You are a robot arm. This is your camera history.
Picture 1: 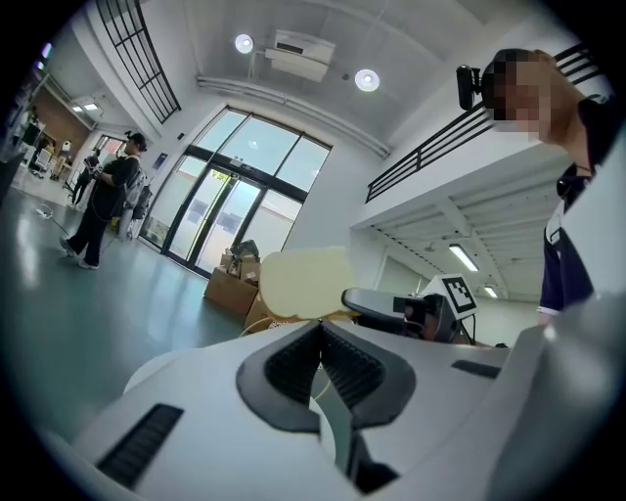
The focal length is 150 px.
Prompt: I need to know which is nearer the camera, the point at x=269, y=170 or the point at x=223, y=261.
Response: The point at x=223, y=261, it seems.

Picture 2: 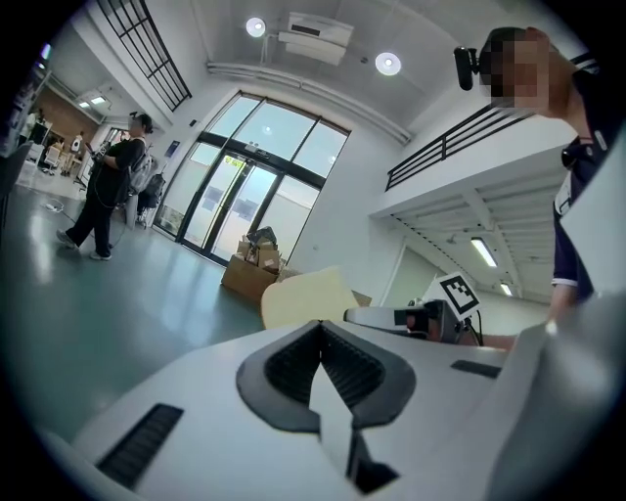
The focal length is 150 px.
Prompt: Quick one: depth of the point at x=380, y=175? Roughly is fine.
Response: Roughly 3.1 m.

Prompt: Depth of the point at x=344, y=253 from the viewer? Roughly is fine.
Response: Its depth is about 3.0 m.

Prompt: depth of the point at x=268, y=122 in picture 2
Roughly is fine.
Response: I'd say 3.0 m.

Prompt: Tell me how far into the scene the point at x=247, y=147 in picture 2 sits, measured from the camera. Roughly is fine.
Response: Depth: 2.8 m.

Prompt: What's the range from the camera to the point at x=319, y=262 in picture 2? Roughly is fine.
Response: The depth is 2.9 m.

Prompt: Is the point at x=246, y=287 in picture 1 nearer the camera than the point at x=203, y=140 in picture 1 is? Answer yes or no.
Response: Yes

